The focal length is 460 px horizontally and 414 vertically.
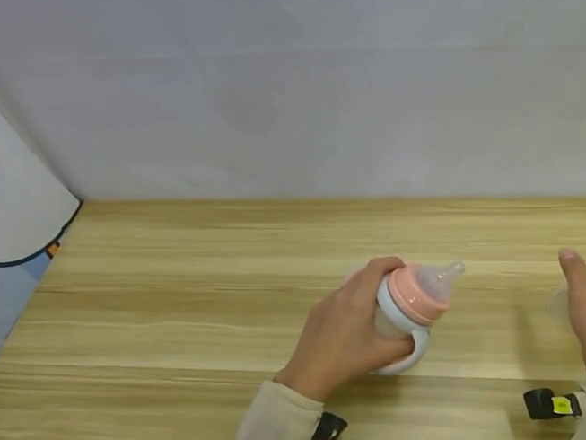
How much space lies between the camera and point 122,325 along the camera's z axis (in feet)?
1.905

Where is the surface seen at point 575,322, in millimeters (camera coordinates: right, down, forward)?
(248, 99, 376)

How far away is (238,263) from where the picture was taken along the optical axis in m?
0.629

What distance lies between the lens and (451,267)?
381 mm

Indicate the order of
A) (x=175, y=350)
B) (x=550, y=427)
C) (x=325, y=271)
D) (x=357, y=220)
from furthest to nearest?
(x=357, y=220)
(x=325, y=271)
(x=175, y=350)
(x=550, y=427)

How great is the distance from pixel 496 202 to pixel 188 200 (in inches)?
18.22

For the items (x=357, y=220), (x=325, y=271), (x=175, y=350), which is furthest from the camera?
(x=357, y=220)

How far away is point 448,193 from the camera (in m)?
0.664

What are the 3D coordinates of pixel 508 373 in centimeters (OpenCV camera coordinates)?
(23.3, 18.3, 46.5)

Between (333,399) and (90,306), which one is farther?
(90,306)

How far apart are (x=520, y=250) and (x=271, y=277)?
0.325 metres

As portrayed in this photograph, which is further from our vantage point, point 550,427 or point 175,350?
point 175,350

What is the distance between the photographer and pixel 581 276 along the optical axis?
1.276 ft

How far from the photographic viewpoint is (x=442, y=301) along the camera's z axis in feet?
1.260

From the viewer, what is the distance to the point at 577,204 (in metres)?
0.618

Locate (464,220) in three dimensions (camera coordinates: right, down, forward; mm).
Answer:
(239, 1, 624)

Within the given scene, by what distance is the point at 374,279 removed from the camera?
39.8cm

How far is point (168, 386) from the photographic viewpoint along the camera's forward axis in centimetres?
51.1

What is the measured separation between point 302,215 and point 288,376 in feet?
1.105

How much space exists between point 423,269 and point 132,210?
49.6cm

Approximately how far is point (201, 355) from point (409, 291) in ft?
0.908

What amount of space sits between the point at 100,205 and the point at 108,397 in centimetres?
34.9

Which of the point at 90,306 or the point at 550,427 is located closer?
the point at 550,427
